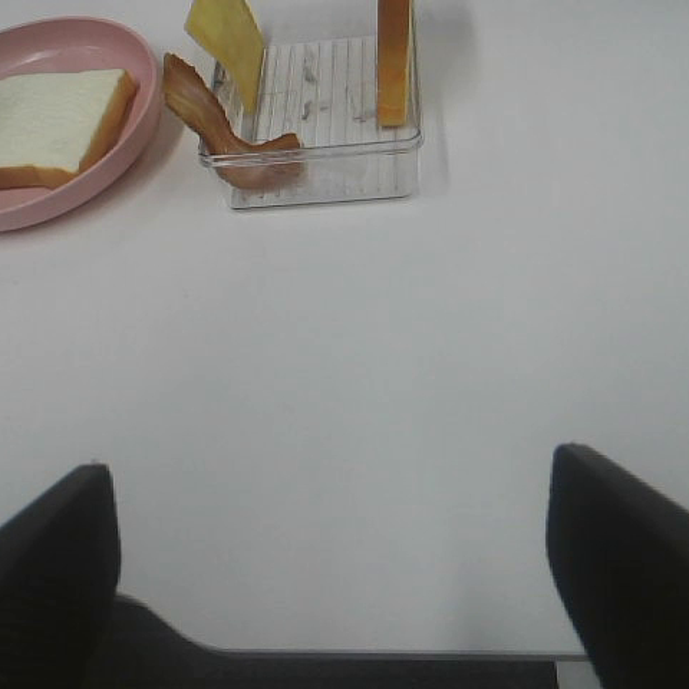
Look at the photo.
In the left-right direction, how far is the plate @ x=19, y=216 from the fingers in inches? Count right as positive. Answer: -7.1
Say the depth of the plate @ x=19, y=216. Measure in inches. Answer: 17.8
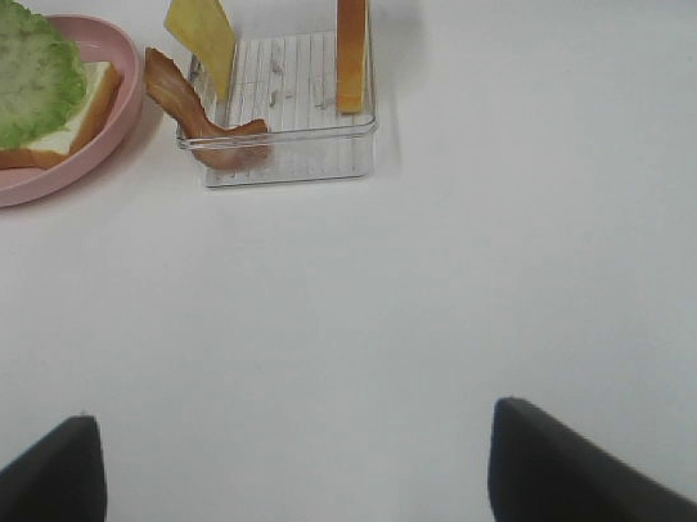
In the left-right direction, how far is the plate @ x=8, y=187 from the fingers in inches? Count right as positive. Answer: -7.2
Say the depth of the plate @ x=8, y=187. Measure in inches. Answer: 17.6
